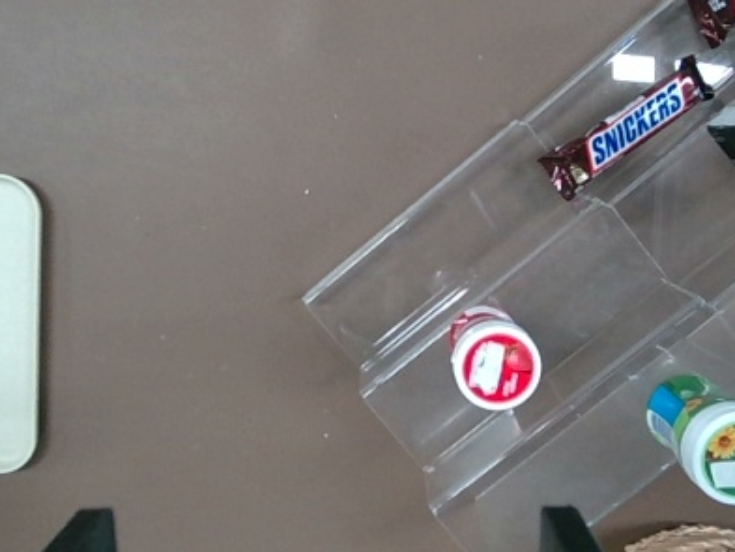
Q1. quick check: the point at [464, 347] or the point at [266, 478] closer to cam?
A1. The point at [464, 347]

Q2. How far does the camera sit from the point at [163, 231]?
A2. About 60.7cm

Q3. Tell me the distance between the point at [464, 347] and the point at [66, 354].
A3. About 37.0cm

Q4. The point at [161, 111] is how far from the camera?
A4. About 59.3cm

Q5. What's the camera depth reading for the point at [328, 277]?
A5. About 60.1cm

